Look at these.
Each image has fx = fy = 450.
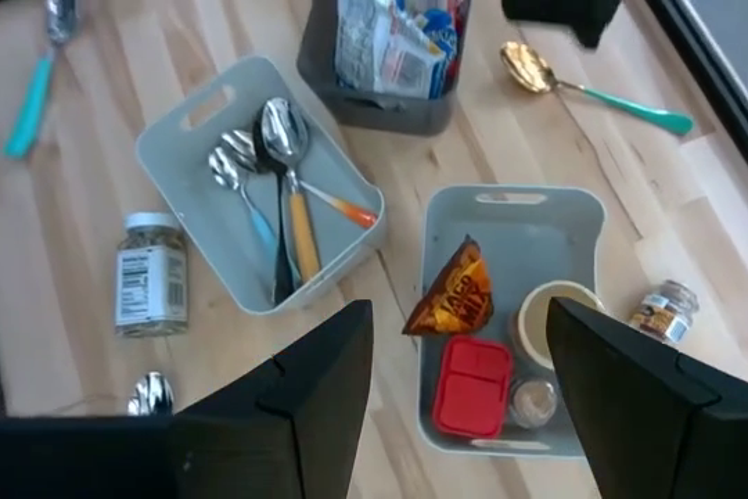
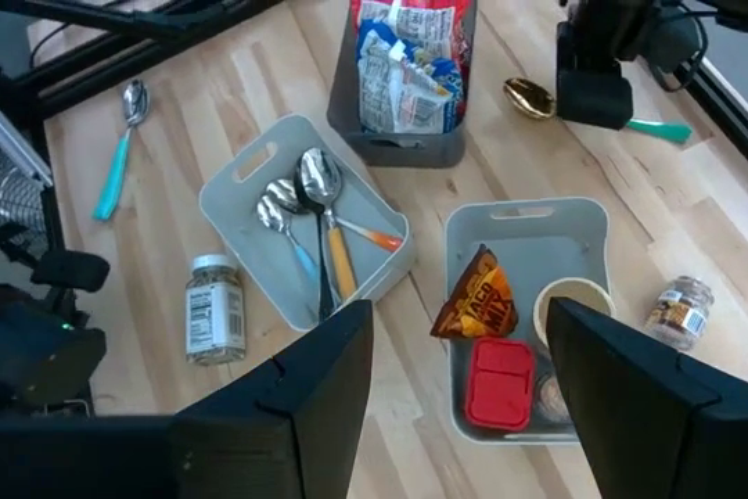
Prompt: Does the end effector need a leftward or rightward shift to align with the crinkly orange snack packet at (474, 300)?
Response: right

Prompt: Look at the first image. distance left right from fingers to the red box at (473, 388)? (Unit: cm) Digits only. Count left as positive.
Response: -2.2

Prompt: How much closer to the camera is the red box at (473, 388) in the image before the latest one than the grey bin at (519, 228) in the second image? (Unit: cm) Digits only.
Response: 12.5

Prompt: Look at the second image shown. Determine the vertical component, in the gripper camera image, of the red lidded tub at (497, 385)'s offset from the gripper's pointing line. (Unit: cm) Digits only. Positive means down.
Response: 16.2

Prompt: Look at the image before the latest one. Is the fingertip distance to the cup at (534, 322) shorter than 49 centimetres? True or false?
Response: True

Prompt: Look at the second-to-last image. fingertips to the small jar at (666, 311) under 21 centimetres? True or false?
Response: False

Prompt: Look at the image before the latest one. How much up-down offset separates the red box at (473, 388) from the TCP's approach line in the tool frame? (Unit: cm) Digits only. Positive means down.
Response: 14.6

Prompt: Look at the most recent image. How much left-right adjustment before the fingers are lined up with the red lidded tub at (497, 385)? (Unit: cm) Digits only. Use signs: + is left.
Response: -4.4

